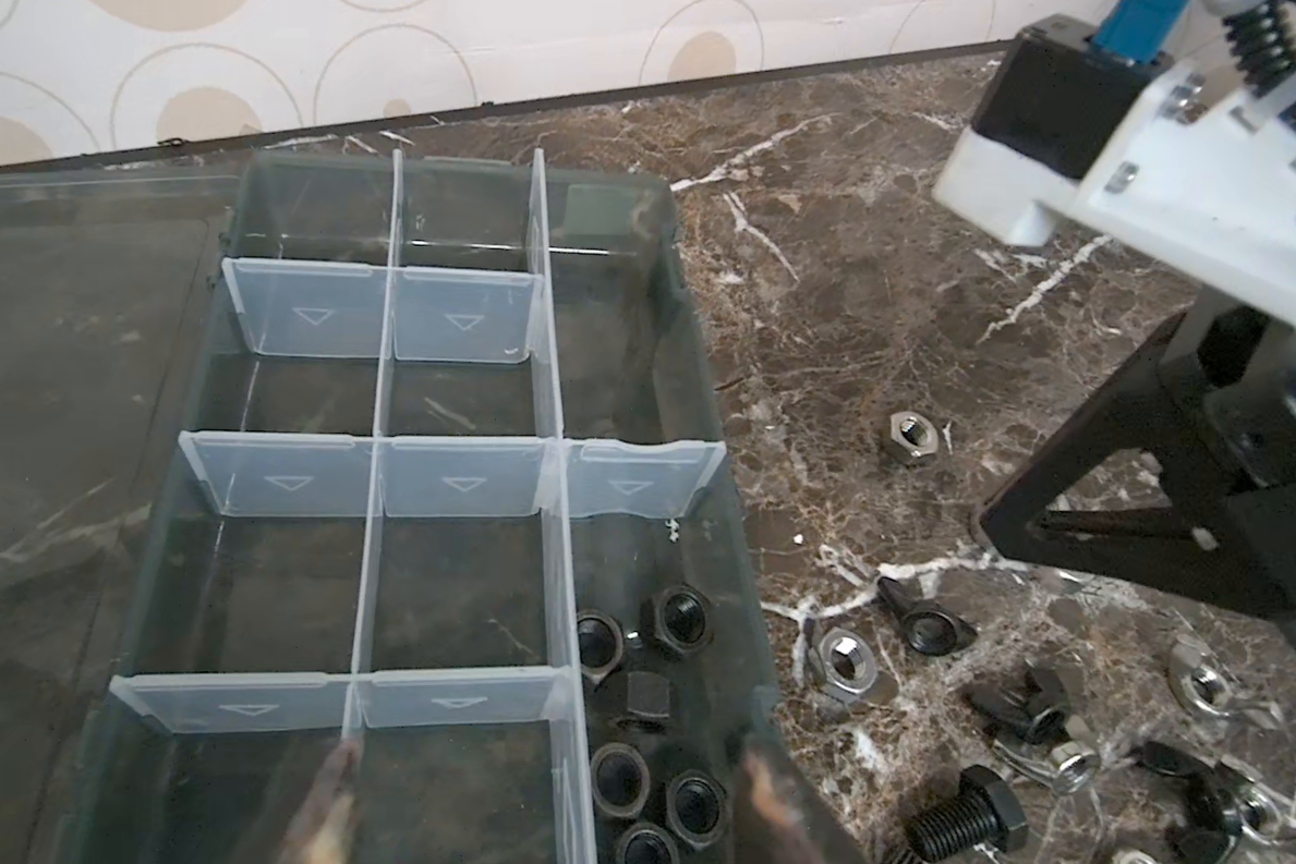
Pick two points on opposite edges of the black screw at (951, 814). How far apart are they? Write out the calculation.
Actual size ~ 3.5 cm
Opposite edges: (908, 820), (1020, 805)
Apparent size = sqrt((1020 - 908)**2 + (820 - 805)**2) = 113 px
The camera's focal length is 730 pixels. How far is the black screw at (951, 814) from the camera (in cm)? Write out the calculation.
Depth = focal length * actual size / apparent size = 730 * 3.5 / 113 = 22.6 cm
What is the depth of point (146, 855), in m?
0.219
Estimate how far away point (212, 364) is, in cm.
27.4
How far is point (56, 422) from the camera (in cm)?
30.0
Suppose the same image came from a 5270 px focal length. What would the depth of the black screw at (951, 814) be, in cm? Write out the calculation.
Depth = focal length * actual size / apparent size = 5270 * 3.5 / 113 = 163.2 cm
